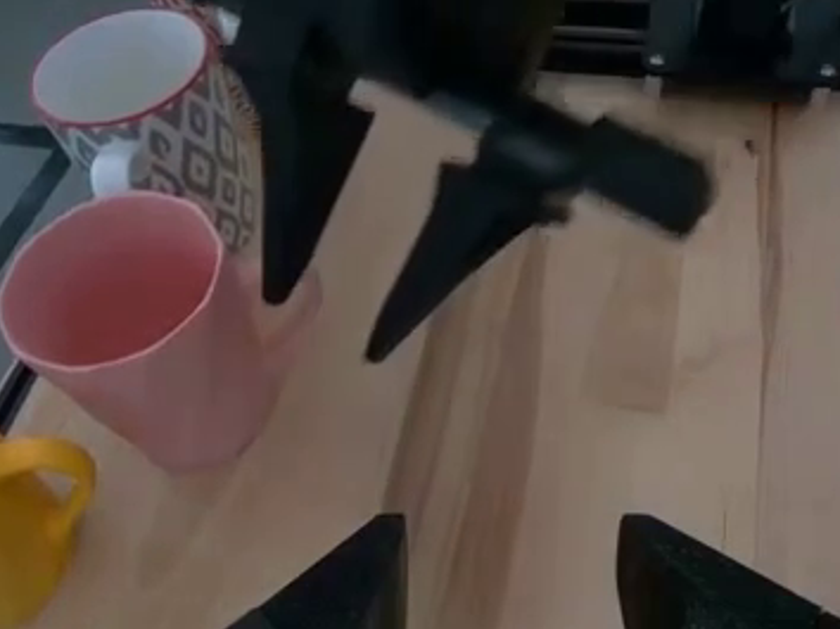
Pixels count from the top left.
To slide the handle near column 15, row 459 toward the centre of the photo, which side of it should I push, left or right?
a: right
b: left
b
If the camera swivels sideways, in which direction, left or right, is the pink mug lost before it is ever centred?
a: right
b: left
a
Should the operator aim the camera further left or right to frame the handle in the middle?
a: right
b: left
b
